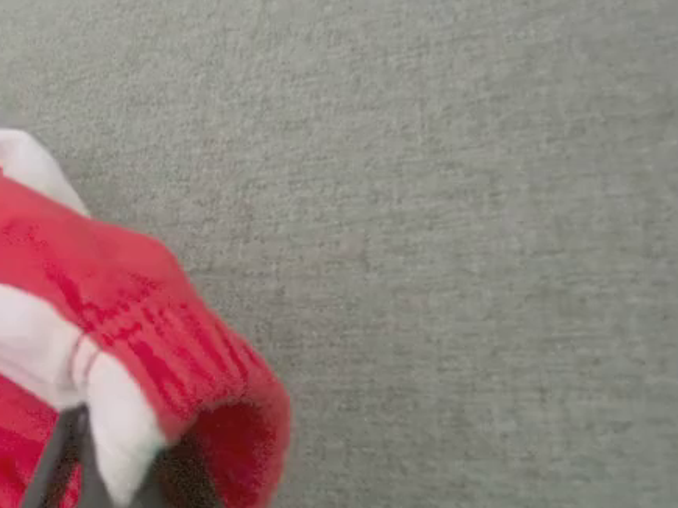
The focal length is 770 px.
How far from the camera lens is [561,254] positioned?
5.99 inches

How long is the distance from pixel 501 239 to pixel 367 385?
0.039 metres

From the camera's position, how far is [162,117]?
0.659ft

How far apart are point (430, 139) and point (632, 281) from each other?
51 mm

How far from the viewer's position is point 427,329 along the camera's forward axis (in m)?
0.146

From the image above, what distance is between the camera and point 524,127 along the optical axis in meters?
0.175

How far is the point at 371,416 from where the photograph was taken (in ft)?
0.448

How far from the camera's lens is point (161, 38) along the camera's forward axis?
0.752 ft

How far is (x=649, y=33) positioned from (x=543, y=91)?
0.026m

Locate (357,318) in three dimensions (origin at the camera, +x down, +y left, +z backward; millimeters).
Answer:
(12, -3, -150)

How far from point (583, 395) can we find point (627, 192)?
0.044 meters

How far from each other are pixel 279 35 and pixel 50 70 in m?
0.073

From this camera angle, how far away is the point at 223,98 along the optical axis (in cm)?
20.1

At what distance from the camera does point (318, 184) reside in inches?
6.85

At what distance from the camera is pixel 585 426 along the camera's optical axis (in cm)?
13.0

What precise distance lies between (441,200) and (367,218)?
1.5 cm

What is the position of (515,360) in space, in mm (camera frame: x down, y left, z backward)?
(18, -28, -140)

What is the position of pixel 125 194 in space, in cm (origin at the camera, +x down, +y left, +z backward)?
(-1.5, 5.1, -18.3)
